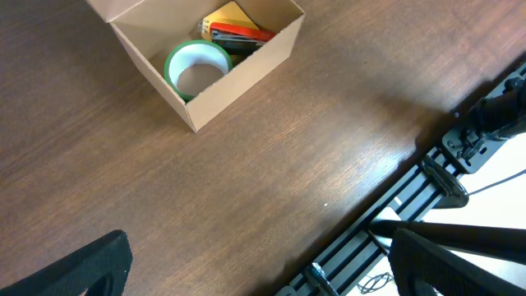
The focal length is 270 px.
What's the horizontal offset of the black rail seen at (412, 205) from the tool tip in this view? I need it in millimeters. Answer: right 212mm
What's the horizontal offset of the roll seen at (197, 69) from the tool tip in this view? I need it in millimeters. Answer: left 98mm
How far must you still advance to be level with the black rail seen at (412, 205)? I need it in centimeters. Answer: 23.3cm
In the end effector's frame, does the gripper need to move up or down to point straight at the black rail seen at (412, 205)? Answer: down
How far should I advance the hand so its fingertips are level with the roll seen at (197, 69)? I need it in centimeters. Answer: 33.8cm
